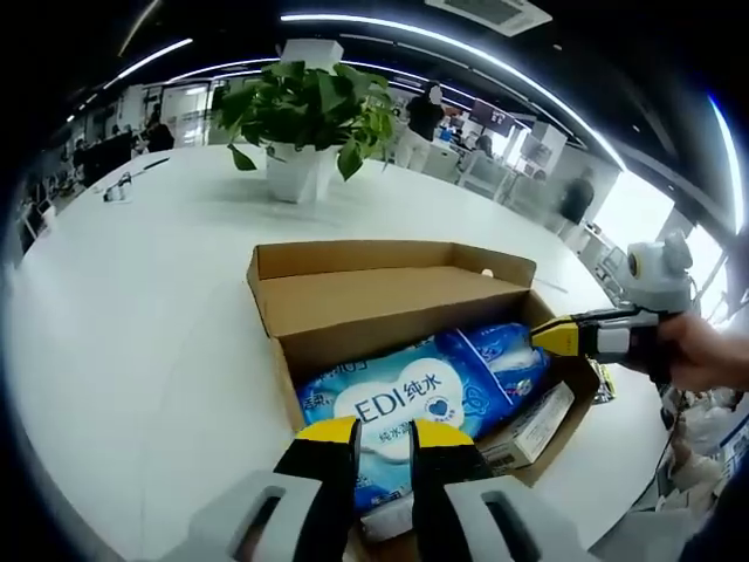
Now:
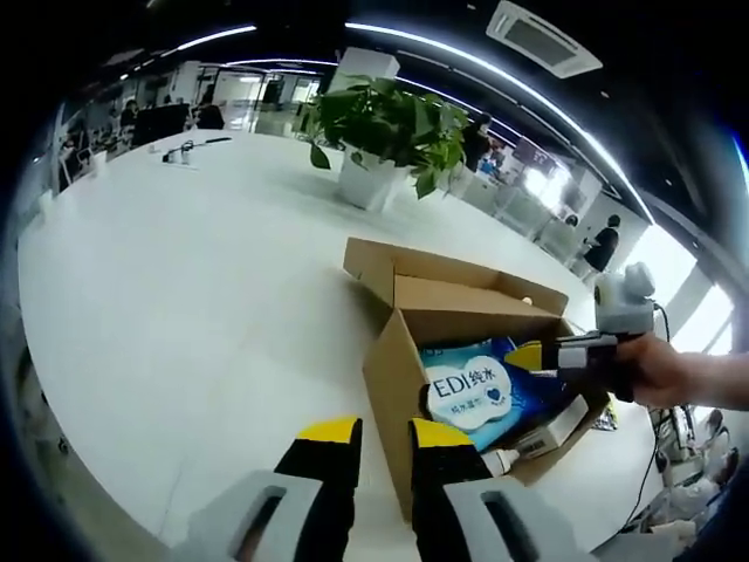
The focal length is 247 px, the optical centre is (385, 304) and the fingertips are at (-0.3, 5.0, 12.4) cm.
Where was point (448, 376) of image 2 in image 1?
[375, 394]
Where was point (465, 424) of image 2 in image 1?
[396, 454]
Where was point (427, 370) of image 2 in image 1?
[346, 392]
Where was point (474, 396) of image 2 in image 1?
[410, 415]
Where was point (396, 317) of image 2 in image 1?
[274, 348]
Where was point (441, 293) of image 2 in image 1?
[364, 290]
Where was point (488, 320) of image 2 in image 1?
[425, 314]
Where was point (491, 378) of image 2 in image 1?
[435, 387]
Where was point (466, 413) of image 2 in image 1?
[399, 440]
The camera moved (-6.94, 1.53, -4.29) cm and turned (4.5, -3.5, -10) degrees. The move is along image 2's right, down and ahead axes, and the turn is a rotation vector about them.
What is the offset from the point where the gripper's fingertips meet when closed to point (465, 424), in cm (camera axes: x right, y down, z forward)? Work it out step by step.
Match in image 1: (396, 454)
Lens distortion: too large to triangulate
Depth ≈ 18.4 cm
Right of the camera ≈ 6.7 cm
Down from the camera ≈ 10.1 cm
Offset = (right, down, depth) - fingertips = (6.7, 10.1, 18.4) - (-0.3, 5.0, 12.4) = (7.0, 5.1, 6.0) cm
If I closed now, would that point be between the fingertips? no
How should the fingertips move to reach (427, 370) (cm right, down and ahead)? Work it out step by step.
Match in image 1: (346, 392)
Lens distortion: small
With the camera's turn undone = (346, 392) rotated by (-4.5, 3.5, 10) degrees = (344, 406)
Parallax in x = 344 - 427 = -83 px
Pixels from centre = 344 - 385 = -41 px
Depth = (focal length * move right - pixels from centre * move ahead) / parallax = (247 * (-6.94) - (-41) * (-4.29)) / (-83) = (-1714.18 - 175.89) / (-83) = -1890.07 / (-83) = 22.8 cm
Right of the camera ≈ 4.0 cm
Down from the camera ≈ 6.3 cm
Offset = (right, down, depth) - fingertips = (4.0, 6.3, 22.8) - (-0.3, 5.0, 12.4) = (4.3, 1.3, 10.4) cm
If I closed now, would that point be between the fingertips? no
